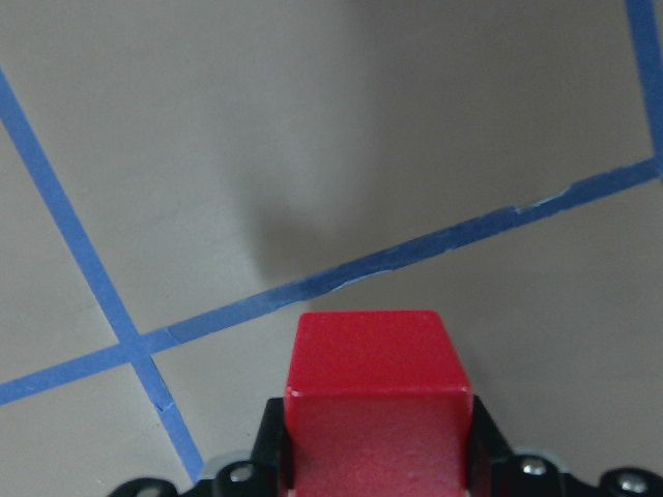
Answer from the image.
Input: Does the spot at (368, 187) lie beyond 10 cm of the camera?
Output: Yep
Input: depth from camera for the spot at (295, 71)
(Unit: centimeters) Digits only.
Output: 20.1
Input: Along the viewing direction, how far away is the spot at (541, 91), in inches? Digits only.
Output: 7.8
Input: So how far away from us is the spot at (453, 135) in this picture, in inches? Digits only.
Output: 8.1
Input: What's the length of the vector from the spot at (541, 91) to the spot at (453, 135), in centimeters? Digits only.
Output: 3.9
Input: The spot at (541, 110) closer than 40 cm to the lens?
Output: Yep
